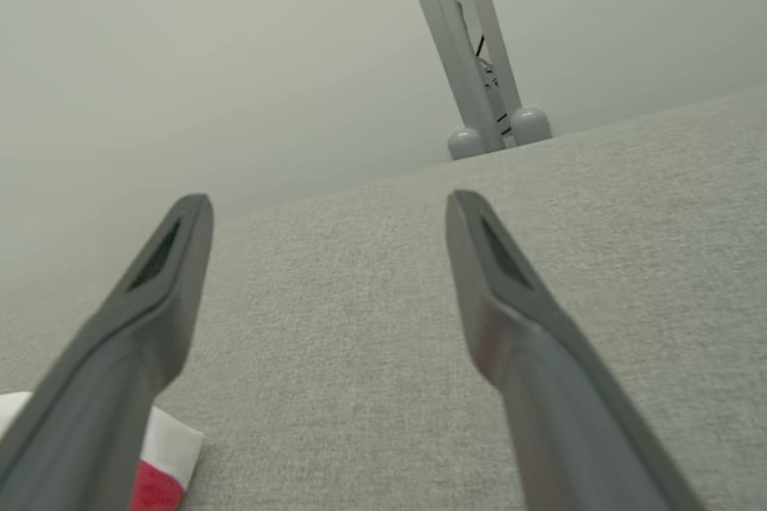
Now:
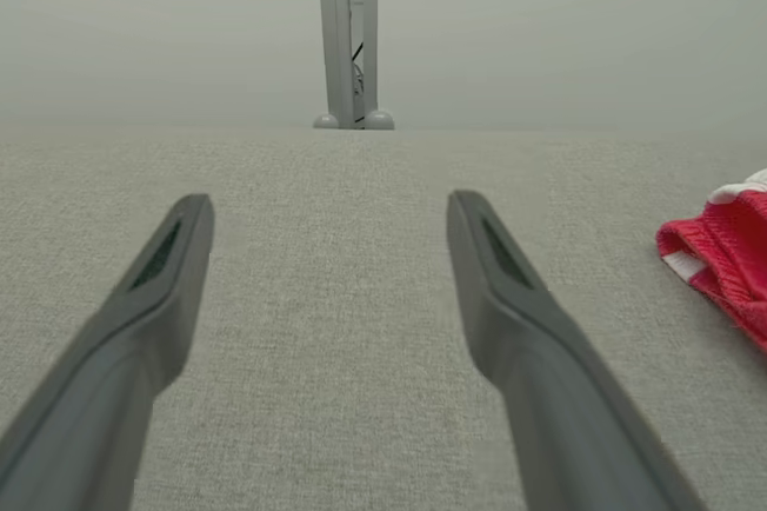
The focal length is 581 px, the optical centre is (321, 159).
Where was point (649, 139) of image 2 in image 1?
out of view
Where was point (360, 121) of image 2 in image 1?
[503, 121]
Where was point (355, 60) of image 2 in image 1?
[480, 55]
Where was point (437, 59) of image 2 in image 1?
[582, 26]
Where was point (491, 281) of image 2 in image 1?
on the gripper
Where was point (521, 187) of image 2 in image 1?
out of view
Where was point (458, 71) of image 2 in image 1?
[614, 32]
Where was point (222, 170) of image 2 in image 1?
[345, 256]
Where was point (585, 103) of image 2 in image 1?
out of view
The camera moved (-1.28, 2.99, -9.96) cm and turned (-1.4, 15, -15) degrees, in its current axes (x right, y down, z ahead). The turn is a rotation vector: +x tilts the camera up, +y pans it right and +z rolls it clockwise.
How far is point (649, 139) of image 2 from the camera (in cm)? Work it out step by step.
Same point in image 1: out of view, so can't triangulate
Depth ≈ 44.4 cm
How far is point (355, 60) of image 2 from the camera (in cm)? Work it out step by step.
Same point in image 1: (480, 55)
Lens distortion: small
With the camera's turn undone = (480, 55) rotated by (1.4, -15, 15) degrees = (348, 69)
Disparity in y = 69 - 60 = 9 px, too small to triangulate
Depth ≈ 75.0 cm
